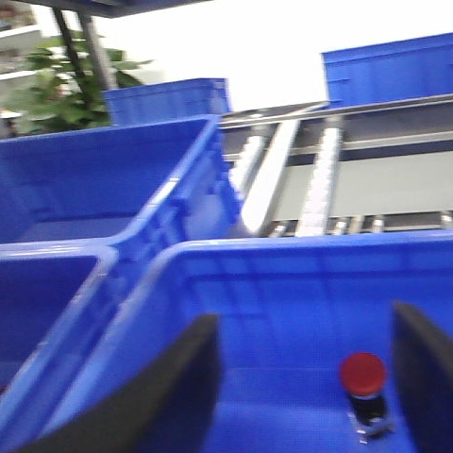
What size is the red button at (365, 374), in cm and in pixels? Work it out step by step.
Real span ≈ 3.6 cm
Edge pixels: (340, 374), (385, 374)
Apparent span = 385 - 340 = 45 px
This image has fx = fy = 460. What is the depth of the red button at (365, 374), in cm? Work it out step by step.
Distance from the camera = focal length · real span / apparent span = 460 · 3.6 / 45 = 36.8 cm
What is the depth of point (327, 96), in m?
1.408
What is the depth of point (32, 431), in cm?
30.8
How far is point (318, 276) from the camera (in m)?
0.404
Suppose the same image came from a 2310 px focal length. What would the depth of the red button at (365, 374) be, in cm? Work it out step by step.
Distance from the camera = focal length · real span / apparent span = 2310 · 3.6 / 45 = 184.8 cm
